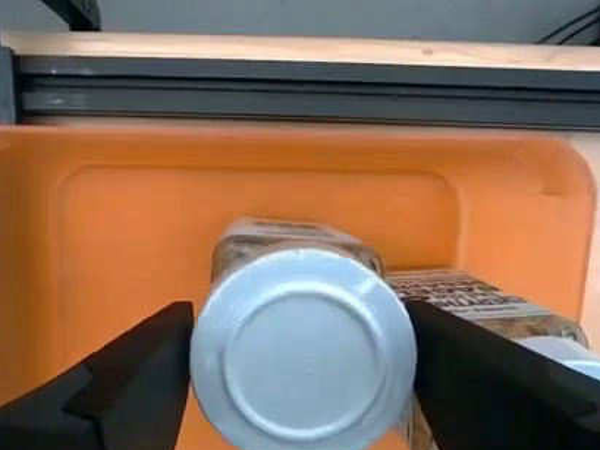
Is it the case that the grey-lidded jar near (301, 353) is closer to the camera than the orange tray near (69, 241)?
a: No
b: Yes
b
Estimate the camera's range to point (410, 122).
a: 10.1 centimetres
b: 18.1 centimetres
b
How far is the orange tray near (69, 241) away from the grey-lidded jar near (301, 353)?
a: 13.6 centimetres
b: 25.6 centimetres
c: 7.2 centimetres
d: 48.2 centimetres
a
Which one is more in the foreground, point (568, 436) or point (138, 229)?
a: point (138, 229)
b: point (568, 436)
b
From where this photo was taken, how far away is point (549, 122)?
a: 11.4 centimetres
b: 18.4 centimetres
b
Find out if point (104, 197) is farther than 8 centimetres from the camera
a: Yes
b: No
a
